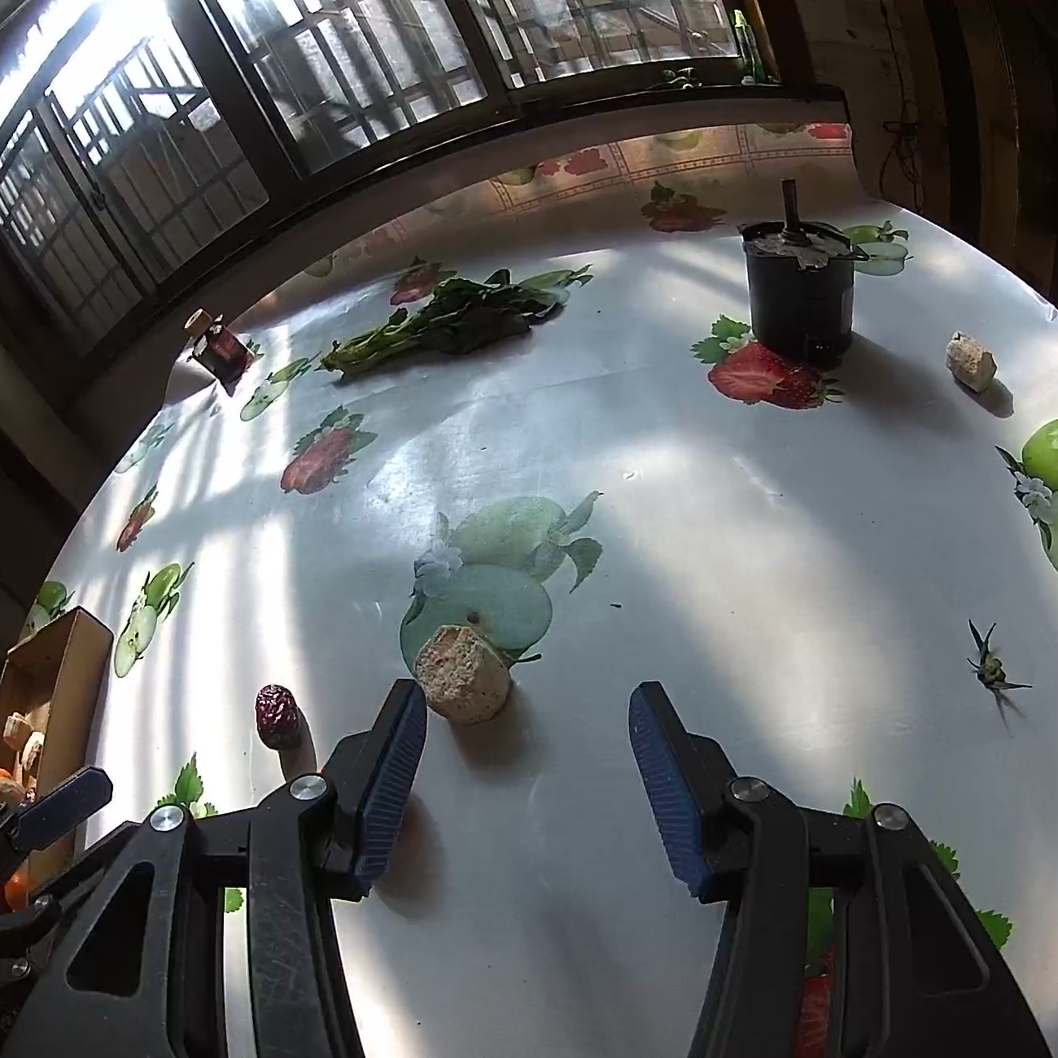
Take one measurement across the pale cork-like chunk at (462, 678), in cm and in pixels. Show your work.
Actual size ≈ 3.3 cm
Endpoints: (427, 640), (496, 714)
Size in the image = √((496 - 427)² + (714 - 640)²) = 101 px
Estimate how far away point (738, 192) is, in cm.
33.9
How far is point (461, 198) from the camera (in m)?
0.413
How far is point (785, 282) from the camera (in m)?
0.183
